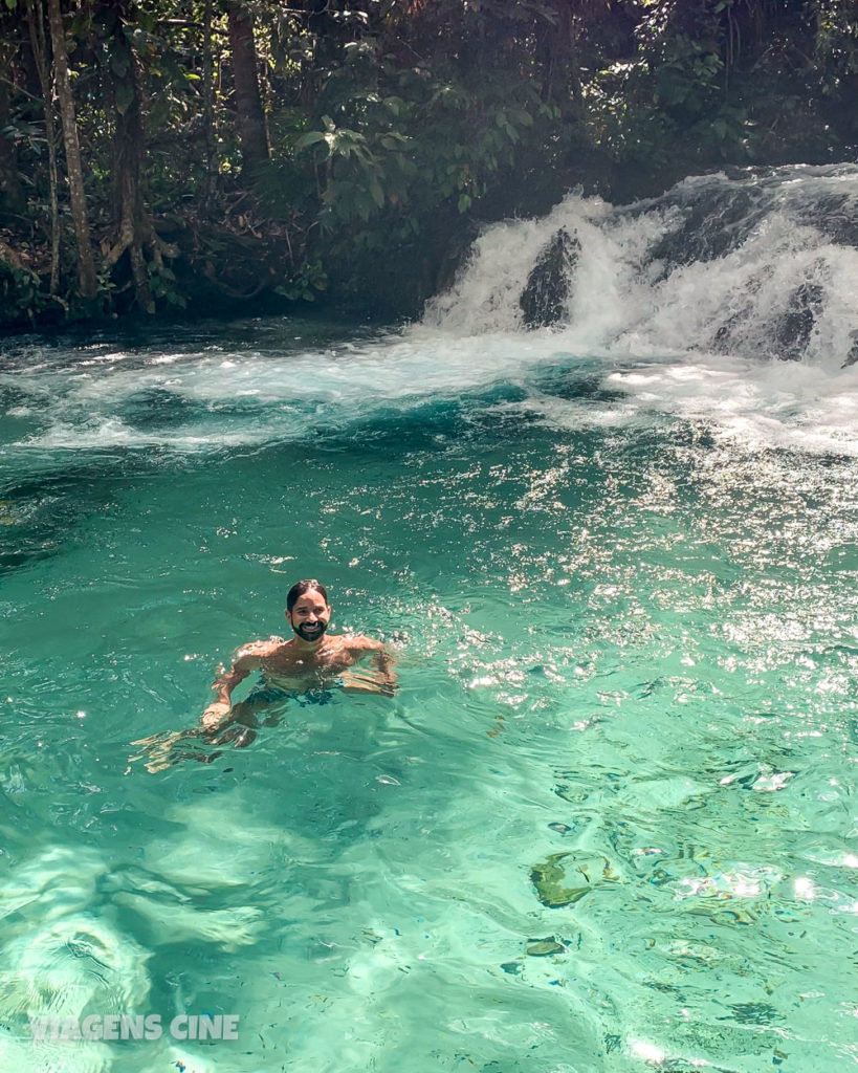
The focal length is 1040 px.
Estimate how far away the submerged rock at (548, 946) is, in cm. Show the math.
Edge pixels: (525, 949), (565, 946)
Real size ≈ 13.7 cm
Apparent size = √((565 − 525)² + (949 − 946)²) = 40 px
Distance = focal length × real size ÷ apparent size = 1040 × 13.7 ÷ 40 = 356.2 cm
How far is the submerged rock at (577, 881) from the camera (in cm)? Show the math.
Edge pixels: (537, 899), (608, 860)
Real size ≈ 30.0 cm
Apparent size = √((608 − 537)² + (899 − 860)²) = 81 px
Distance = focal length × real size ÷ apparent size = 1040 × 30.0 ÷ 81 = 385.2 cm
